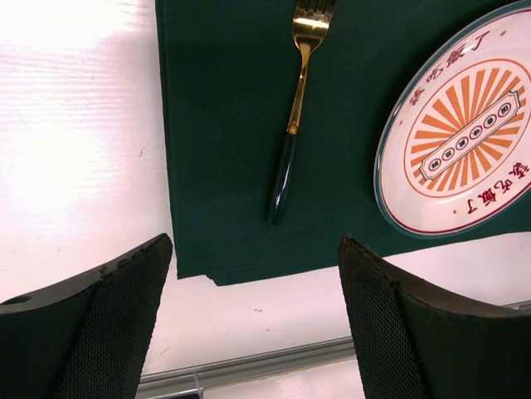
[request] What forward distance along the tool axis separates the fingertips from the dark green handle seen at [279, 194]? (Unit: cm)
[reply] 8.7
[request] tool tip to the plate seen at [452, 166], distance please
(Unit: cm)
[reply] 23.4
[request] how far is the hand from the fork seen at [312, 17] at the finger tips
(Unit: cm)
[reply] 14.1
[request] The dark green handle seen at [279, 194], relative to the gripper: left side or right side?
[reply] right
